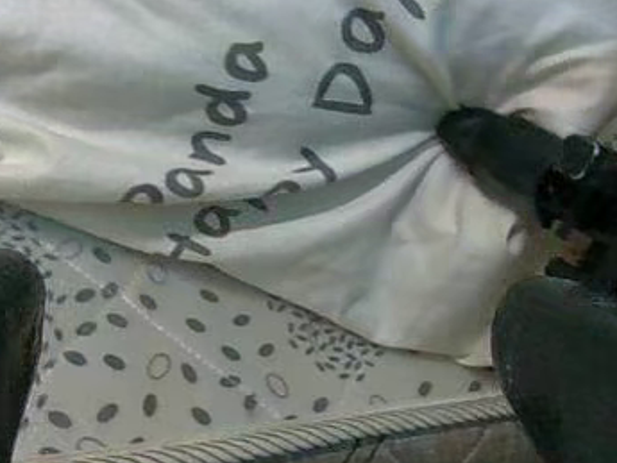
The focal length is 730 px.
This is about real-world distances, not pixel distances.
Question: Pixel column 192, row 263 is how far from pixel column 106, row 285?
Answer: The distance is about 1.6 inches.

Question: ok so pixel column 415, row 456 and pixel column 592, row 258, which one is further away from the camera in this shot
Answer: Pixel column 415, row 456.

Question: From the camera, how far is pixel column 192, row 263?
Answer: It's about 12.0 inches away.

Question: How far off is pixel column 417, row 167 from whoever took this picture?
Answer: About 11.2 inches.

